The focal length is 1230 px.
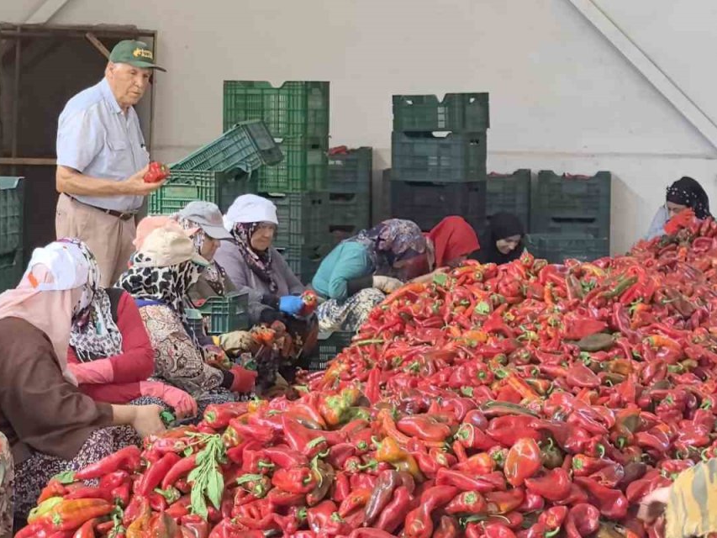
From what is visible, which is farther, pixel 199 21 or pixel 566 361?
pixel 199 21

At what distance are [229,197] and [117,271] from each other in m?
0.96

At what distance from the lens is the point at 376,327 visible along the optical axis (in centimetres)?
494

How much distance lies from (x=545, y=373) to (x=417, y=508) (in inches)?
43.9

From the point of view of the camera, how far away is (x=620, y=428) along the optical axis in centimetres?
305

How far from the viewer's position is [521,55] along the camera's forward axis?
10.3 metres

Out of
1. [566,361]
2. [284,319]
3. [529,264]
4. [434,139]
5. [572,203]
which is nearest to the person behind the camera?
[566,361]

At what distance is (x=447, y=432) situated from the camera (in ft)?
9.34

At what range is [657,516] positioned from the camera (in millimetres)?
2776

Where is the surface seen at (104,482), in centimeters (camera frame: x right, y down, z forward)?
(-59, 50, 291)

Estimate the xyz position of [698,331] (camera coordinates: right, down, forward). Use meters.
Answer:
(1.12, 0.21, 4.04)

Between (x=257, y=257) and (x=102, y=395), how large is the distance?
2232mm

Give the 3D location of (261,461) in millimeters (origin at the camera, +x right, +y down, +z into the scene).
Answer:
(-219, 437, 2802)

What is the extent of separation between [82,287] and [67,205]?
161 cm

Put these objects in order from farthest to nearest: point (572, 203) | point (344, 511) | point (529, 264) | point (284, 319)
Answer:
point (572, 203), point (284, 319), point (529, 264), point (344, 511)

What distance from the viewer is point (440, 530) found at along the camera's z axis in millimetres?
2669

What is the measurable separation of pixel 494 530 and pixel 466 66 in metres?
8.03

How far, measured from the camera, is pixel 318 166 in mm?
7677

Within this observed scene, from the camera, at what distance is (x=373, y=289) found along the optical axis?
6731mm

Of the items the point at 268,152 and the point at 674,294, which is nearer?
the point at 674,294

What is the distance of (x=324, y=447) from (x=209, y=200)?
3575mm

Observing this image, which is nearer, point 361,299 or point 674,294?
point 674,294

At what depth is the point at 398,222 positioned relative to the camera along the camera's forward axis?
288 inches
